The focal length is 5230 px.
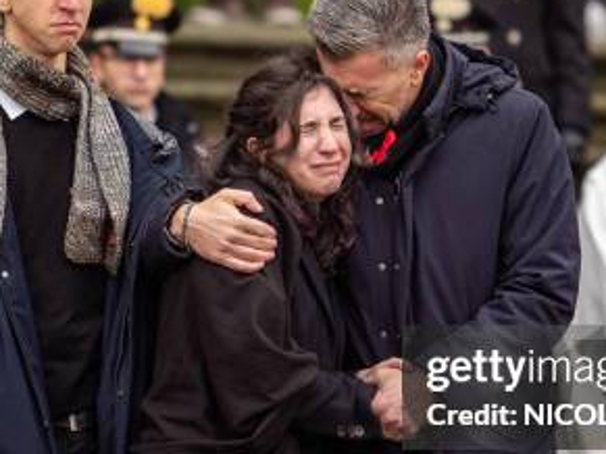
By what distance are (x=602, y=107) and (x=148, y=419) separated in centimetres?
1033

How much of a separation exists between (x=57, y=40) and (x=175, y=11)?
18.8 ft

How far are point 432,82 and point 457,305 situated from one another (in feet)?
1.74

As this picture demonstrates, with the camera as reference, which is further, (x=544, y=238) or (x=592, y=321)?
(x=592, y=321)

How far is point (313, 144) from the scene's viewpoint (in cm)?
1110

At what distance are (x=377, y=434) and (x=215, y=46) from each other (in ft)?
31.1

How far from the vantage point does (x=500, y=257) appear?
11.6 m

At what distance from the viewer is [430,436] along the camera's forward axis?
11312 millimetres

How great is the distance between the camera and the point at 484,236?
1152cm

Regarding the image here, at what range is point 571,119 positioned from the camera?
18.3m

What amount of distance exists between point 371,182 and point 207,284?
0.88 metres

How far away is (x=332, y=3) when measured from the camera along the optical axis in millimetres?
11455

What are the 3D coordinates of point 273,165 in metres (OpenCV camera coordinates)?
(-0.06, -0.13, 11.20)

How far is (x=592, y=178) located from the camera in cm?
1543

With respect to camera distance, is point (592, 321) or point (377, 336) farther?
point (592, 321)

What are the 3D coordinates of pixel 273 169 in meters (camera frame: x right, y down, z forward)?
(-0.06, -0.12, 11.20)

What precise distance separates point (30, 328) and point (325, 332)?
0.73 meters

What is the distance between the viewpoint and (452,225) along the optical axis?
11.5m

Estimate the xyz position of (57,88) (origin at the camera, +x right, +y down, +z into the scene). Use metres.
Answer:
(-0.52, -0.29, 11.09)

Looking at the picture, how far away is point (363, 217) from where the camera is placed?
37.8ft
